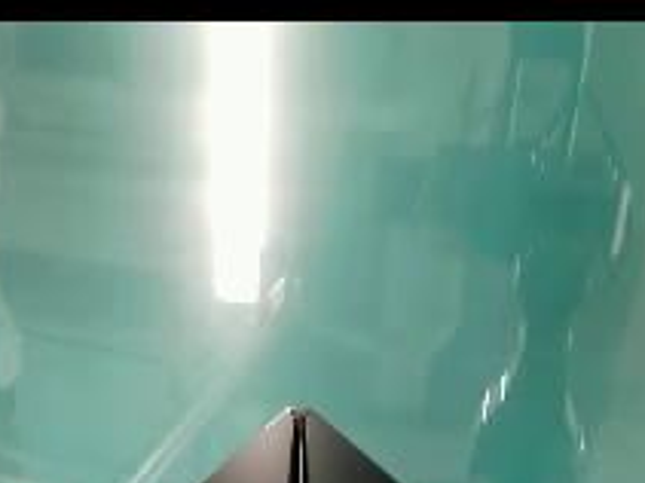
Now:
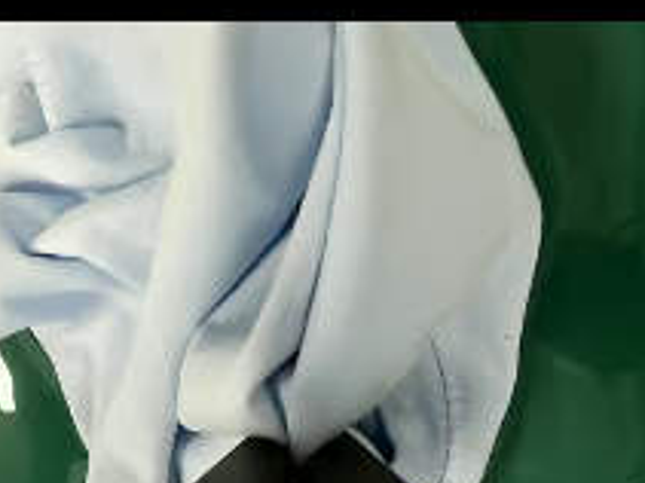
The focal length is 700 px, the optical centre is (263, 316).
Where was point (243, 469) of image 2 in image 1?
on the gripper
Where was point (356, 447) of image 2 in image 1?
on the gripper
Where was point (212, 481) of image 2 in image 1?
on the gripper
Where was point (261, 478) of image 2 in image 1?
on the gripper
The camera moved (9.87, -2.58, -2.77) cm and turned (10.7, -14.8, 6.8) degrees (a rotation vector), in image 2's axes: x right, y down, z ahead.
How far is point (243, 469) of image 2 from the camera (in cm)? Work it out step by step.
Same point in image 1: it moves with the camera, so can't triangulate
Depth ≈ 13.1 cm
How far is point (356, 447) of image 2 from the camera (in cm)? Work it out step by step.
Same point in image 1: it moves with the camera, so can't triangulate
Depth ≈ 14.0 cm
